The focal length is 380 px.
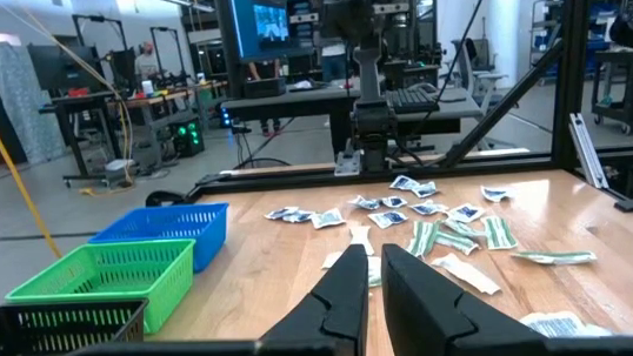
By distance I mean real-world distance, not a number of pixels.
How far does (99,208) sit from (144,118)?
1069 mm

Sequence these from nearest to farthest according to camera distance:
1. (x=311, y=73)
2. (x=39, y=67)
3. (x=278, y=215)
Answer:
(x=278, y=215), (x=311, y=73), (x=39, y=67)

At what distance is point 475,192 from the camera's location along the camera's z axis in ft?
2.127

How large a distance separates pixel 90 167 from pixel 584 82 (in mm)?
4215

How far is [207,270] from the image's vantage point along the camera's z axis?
1.629ft

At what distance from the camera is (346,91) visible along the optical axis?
1102 millimetres

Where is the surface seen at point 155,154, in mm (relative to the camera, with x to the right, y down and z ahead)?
(-1533, -222, 3730)

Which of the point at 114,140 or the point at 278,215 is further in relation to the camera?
the point at 114,140

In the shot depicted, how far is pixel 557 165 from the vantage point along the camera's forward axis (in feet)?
2.291

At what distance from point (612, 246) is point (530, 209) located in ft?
0.432

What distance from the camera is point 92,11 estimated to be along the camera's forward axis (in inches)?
160.91

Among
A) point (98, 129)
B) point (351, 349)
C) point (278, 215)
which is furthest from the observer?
point (98, 129)

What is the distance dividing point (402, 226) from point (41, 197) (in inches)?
145.60

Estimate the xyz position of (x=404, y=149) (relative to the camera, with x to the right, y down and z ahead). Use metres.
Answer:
(0.178, -0.057, 0.765)

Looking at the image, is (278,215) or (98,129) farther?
(98,129)

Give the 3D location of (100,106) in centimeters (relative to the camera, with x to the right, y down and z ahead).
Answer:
(-198.9, -66.0, 362.3)

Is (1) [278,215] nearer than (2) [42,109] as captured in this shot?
Yes

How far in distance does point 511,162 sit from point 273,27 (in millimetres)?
913

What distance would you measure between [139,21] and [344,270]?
5021 mm

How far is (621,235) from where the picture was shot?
1.472ft

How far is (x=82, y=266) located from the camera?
0.469 meters

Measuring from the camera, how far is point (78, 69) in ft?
12.018

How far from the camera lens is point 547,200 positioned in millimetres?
579
